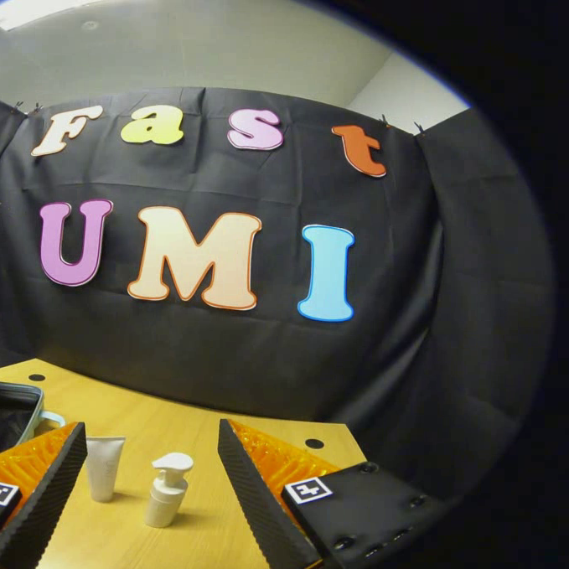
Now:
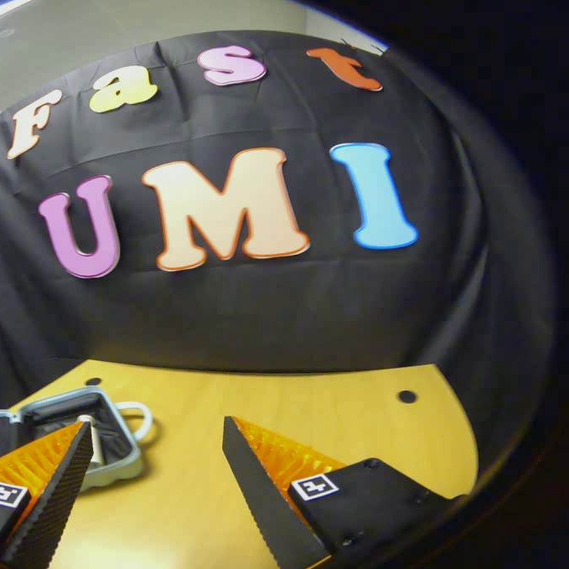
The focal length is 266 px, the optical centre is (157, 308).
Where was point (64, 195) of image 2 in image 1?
[67, 206]
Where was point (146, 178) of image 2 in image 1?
[141, 214]
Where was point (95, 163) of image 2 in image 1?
[104, 187]
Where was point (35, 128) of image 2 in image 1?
[66, 136]
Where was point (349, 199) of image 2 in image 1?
[303, 273]
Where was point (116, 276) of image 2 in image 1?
[87, 289]
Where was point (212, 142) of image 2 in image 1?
[206, 199]
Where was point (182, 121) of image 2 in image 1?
[190, 172]
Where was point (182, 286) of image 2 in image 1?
[140, 313]
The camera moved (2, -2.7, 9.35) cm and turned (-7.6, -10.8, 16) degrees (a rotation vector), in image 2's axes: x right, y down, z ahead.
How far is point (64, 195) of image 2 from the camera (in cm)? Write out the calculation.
Match in image 1: (67, 206)
Lens distortion: too large to triangulate
Estimated depth ≈ 68.0 cm
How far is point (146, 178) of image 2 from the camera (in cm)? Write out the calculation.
Match in image 1: (141, 214)
Lens distortion: too large to triangulate
Estimated depth ≈ 61.8 cm
